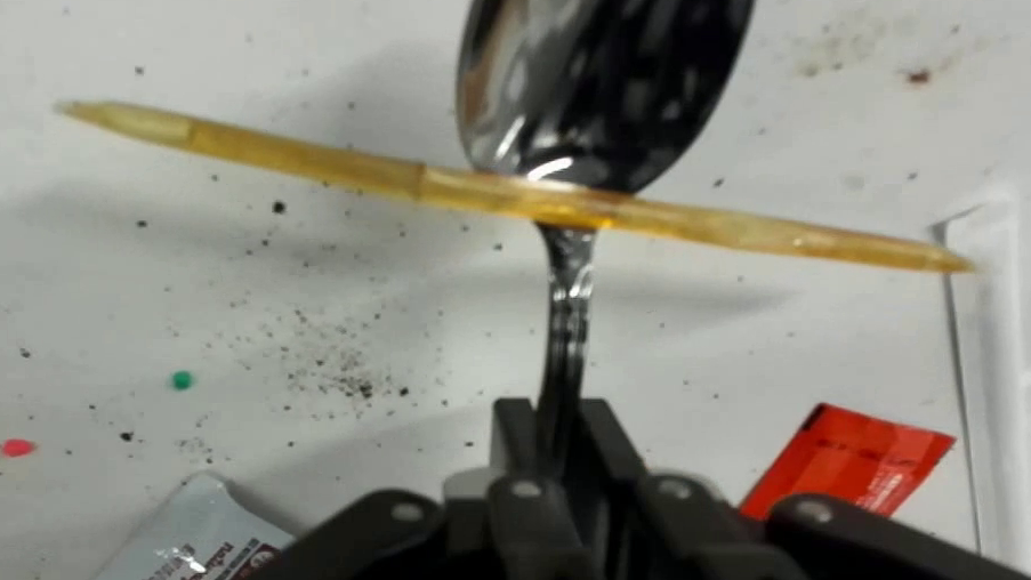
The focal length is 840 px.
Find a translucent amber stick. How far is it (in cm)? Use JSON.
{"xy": [555, 202], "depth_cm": 13.0}
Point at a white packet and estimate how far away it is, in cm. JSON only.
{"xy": [204, 542], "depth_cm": 23.1}
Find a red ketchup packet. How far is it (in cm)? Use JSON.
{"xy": [860, 459], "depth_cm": 23.5}
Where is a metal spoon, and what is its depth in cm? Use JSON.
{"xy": [601, 42], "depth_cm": 11.7}
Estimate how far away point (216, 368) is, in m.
0.205
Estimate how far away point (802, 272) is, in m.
0.199
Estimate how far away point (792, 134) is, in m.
0.178
